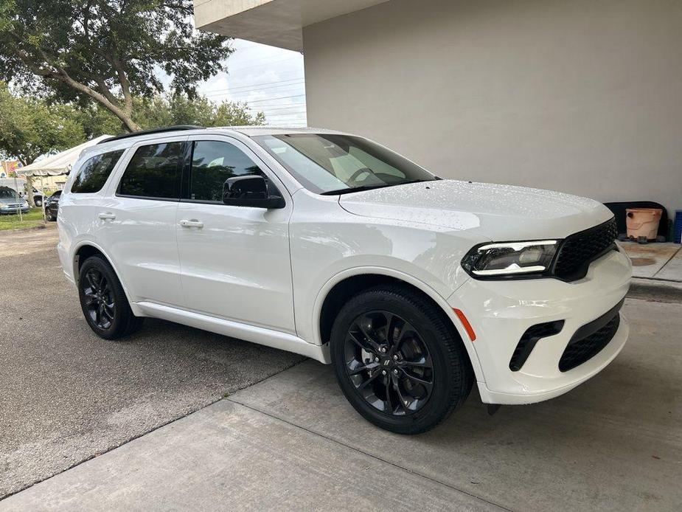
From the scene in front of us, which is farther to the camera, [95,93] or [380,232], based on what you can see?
[95,93]

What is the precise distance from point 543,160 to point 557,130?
1.70ft

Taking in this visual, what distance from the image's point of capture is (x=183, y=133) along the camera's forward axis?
13.8 feet

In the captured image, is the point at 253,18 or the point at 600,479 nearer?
the point at 600,479

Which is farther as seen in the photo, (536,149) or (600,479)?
(536,149)

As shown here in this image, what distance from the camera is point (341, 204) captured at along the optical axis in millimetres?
3121

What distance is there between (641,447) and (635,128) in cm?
687

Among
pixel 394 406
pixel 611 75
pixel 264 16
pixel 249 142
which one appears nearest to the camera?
pixel 394 406

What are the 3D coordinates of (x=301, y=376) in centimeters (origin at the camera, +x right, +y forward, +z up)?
(-30, 395, -89)

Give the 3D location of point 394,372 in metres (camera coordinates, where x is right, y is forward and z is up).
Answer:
(0.30, 2.95, -0.65)

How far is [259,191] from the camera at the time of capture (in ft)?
10.8

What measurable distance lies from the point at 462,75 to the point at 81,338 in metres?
7.80

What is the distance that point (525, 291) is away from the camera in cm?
249

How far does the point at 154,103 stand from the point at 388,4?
40777 millimetres

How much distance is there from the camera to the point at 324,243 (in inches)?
121

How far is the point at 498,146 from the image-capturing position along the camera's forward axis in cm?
954

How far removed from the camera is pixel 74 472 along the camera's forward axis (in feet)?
9.19

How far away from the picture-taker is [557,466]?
268cm

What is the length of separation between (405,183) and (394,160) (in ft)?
1.69

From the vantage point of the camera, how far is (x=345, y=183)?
346 centimetres

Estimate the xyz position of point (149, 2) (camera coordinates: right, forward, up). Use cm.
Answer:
(-685, 1900, 905)

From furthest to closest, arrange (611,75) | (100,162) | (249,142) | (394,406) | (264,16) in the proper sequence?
1. (264,16)
2. (611,75)
3. (100,162)
4. (249,142)
5. (394,406)

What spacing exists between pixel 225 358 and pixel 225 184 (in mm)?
1692
